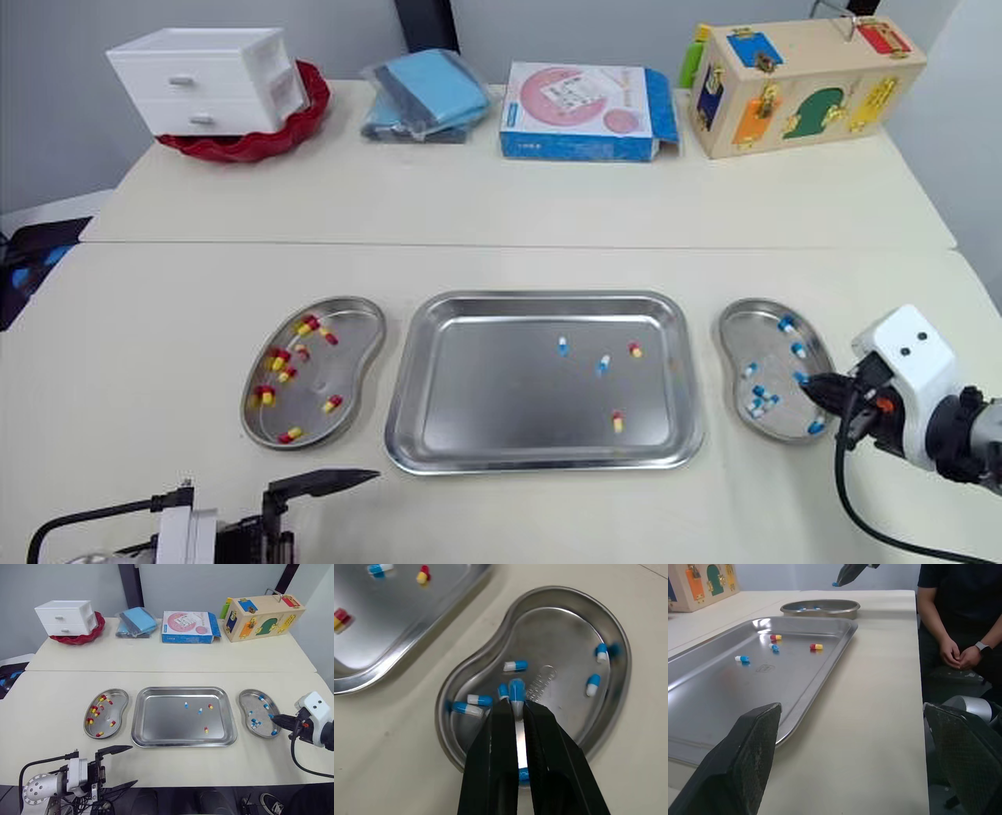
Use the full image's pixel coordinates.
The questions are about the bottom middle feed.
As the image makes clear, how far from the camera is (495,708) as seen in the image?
0.280ft

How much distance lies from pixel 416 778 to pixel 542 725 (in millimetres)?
118

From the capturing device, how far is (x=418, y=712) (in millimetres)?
161

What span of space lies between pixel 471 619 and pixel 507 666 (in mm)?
59

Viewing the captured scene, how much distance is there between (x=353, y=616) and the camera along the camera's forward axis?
0.614ft

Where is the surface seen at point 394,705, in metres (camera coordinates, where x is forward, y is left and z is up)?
(0.161, 0.085, -0.012)

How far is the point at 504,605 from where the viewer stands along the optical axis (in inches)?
7.88

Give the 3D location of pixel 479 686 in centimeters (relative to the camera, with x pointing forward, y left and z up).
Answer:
(16.5, 1.8, 0.3)

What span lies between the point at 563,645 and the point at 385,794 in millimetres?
188

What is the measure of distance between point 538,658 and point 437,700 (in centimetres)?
9.5

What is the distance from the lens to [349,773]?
0.146m

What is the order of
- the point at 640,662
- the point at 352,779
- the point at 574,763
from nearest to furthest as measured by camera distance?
1. the point at 574,763
2. the point at 352,779
3. the point at 640,662

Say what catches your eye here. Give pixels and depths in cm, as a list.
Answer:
- blue-white capsule [516,690]: 11.8 cm

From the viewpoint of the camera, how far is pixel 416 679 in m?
0.168

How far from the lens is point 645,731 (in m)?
0.170

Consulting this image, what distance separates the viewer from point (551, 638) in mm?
190

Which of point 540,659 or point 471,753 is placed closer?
point 471,753
